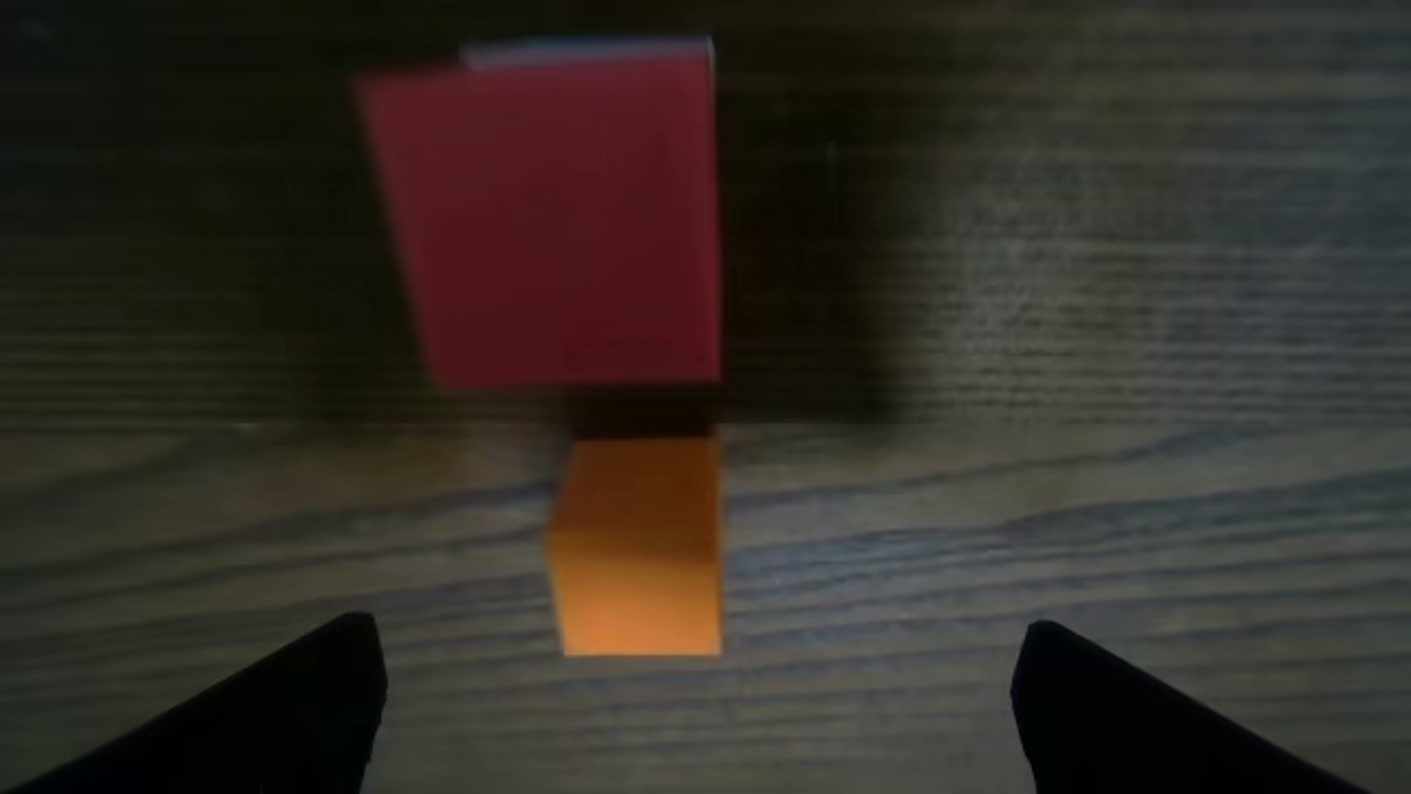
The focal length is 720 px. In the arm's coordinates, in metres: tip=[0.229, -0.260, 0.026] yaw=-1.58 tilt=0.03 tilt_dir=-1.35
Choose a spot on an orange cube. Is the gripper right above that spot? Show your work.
Orange cube: pixel (636, 550)
Where the gripper would land: (694, 604)
Gap right in the picture ~ -0.009 m
Gap up in the picture ~ 0.009 m
Picture right, in the arm's axes = (cos(yaw), sin(yaw)) = (cos(-1.58), sin(-1.58)) = (-0.009, -1.000)
Picture up, in the arm's axes = (-sin(yaw), cos(yaw)) = (1.000, -0.009)
Move = gap right * picture right + gap up * picture up = -0.009 * (-0.009, -1.000) + 0.009 * (1.000, -0.009) = (0.009, 0.009) m
New position = tip + move = (0.229, -0.260) + (0.009, 0.009) = (0.238, -0.251) m
Length of the move = sqrt(0.009**2 + 0.009**2) = 0.013 m
Lined up (within 0.02 m)? 0.013 < 0.02, so yes
